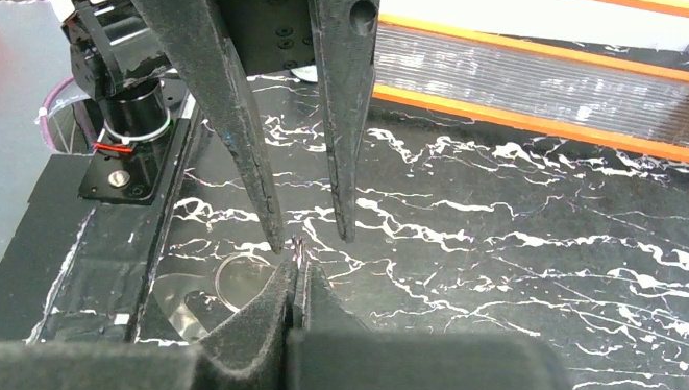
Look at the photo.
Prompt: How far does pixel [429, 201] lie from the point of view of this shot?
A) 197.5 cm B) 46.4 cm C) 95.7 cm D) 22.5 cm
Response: B

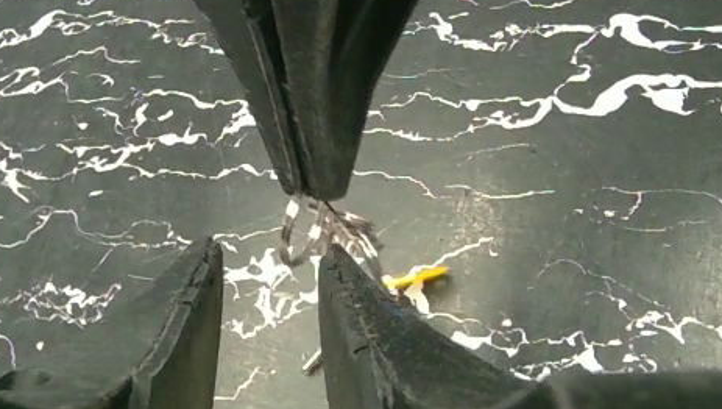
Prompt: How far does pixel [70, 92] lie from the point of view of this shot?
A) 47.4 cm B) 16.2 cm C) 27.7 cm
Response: A

